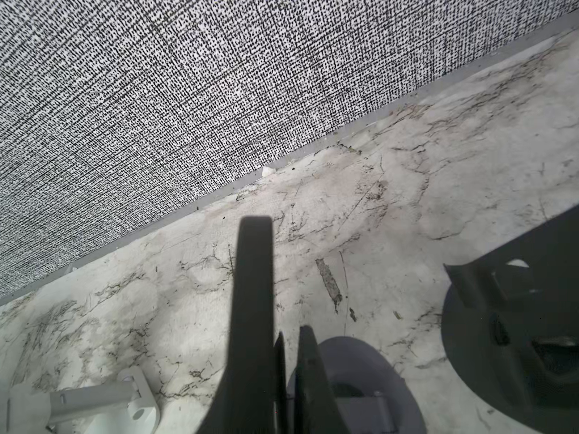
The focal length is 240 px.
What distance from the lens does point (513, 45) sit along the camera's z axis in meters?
0.28

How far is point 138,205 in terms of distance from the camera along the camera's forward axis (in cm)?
37.0

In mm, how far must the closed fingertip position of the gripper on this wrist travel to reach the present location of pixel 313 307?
122

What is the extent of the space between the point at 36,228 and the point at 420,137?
585mm

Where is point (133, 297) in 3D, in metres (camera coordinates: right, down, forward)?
(-0.205, 0.098, 0.297)

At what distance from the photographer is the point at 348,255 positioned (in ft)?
0.73

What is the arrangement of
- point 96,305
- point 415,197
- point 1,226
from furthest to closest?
point 1,226, point 96,305, point 415,197

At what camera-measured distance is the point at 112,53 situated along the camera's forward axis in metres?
0.22

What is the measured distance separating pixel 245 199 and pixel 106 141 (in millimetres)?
197

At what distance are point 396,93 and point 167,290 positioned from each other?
360mm

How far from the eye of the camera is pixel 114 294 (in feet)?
1.03

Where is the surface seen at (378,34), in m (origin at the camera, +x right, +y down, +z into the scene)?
(0.092, -0.181, 0.264)

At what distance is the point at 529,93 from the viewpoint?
23.6cm

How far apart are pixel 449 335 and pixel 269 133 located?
0.26 metres

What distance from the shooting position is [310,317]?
0.21 metres

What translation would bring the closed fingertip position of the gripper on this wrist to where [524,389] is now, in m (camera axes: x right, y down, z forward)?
(0.107, 0.018, 0.019)

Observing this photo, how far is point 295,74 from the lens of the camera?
27.6 cm

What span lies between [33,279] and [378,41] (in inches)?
28.84

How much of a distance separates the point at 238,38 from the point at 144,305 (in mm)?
305

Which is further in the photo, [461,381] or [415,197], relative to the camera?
[415,197]

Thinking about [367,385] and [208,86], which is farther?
[208,86]

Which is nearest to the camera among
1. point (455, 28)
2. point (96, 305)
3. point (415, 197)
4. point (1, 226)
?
point (415, 197)

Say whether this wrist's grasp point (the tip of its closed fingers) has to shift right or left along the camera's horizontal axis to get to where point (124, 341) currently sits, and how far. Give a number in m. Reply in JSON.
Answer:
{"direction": "left", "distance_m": 0.180}

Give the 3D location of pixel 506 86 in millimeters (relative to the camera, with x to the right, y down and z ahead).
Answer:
(196, -112, 247)

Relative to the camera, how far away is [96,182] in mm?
327

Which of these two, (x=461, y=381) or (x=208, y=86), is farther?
(x=208, y=86)

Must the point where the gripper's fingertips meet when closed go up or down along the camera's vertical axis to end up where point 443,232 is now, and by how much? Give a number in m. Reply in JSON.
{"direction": "up", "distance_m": 0.036}
